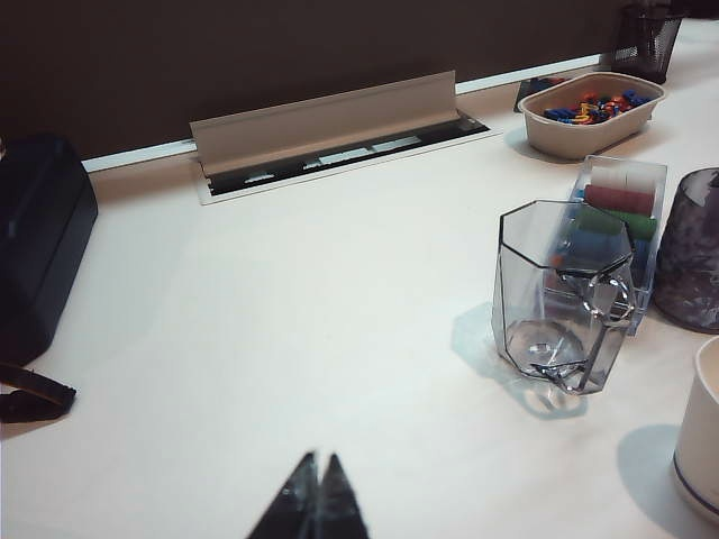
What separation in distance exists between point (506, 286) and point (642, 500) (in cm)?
13.9

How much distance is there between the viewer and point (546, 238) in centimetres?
34.9

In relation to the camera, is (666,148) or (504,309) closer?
(504,309)

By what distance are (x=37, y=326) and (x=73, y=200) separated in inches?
6.29

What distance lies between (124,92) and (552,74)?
640 mm

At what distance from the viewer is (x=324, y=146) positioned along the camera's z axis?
2.237 ft

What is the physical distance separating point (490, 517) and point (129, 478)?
217 mm

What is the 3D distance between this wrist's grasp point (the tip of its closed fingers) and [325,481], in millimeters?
229

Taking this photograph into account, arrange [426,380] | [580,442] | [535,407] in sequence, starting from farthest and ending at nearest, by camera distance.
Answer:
[426,380] → [535,407] → [580,442]

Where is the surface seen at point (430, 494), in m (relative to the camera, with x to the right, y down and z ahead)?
(0.036, 0.129, 0.295)

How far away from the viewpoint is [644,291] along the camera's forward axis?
14.45 inches

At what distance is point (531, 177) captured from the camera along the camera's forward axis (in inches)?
22.69

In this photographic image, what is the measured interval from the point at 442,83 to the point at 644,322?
0.462 meters

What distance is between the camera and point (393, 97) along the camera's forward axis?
2.316 ft

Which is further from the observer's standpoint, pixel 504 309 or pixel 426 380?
pixel 426 380

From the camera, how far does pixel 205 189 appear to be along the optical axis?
1.999 feet

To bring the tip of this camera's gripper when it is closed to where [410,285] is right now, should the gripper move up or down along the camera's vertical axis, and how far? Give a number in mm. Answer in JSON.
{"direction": "up", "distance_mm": 25}

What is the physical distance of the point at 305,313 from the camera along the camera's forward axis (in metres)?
0.424

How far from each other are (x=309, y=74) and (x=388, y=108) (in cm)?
11.5

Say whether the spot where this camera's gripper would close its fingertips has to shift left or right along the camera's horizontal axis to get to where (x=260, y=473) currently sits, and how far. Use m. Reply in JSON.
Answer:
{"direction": "left", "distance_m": 0.057}

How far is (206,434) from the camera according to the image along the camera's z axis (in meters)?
0.337

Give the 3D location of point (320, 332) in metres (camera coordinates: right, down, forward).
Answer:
(-0.038, 0.049, 0.404)

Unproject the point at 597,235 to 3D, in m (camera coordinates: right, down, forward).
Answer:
(0.148, -0.023, 0.332)

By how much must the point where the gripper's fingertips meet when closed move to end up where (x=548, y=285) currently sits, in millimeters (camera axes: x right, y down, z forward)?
(112, -29, 198)

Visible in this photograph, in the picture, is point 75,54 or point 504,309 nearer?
point 504,309

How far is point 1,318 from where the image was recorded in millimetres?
368

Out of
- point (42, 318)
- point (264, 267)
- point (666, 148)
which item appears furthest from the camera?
point (666, 148)
